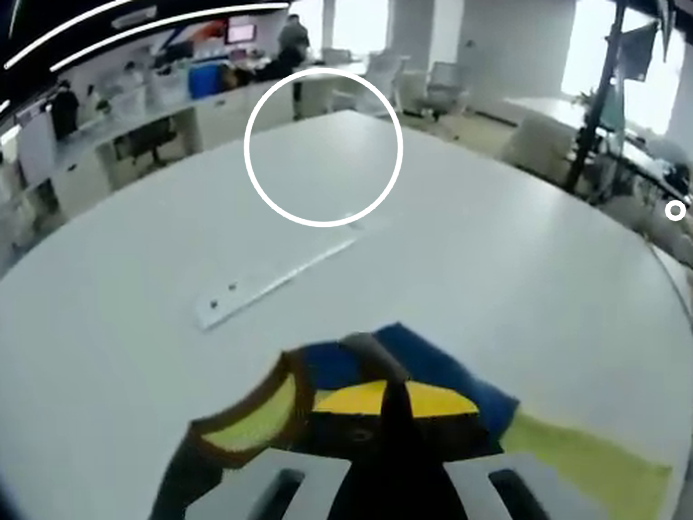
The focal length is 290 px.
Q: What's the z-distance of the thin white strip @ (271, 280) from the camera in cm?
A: It's about 36.0 cm away.
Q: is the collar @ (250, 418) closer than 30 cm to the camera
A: yes
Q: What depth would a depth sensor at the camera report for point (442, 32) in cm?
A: 298.2 cm, roughly.
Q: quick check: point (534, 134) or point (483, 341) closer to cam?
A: It looks like point (483, 341) is nearer.
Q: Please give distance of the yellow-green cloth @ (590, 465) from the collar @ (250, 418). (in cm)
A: Looks like 32.3 cm.
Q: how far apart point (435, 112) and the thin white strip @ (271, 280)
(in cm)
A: About 348.9 cm, straight-line.
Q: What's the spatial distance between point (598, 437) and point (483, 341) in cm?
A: roughly 17.5 cm
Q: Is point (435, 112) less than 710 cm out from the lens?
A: yes
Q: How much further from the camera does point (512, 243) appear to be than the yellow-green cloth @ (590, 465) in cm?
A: Estimated 25.4 cm.
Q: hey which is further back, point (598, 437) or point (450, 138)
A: Point (450, 138) is the farther one.
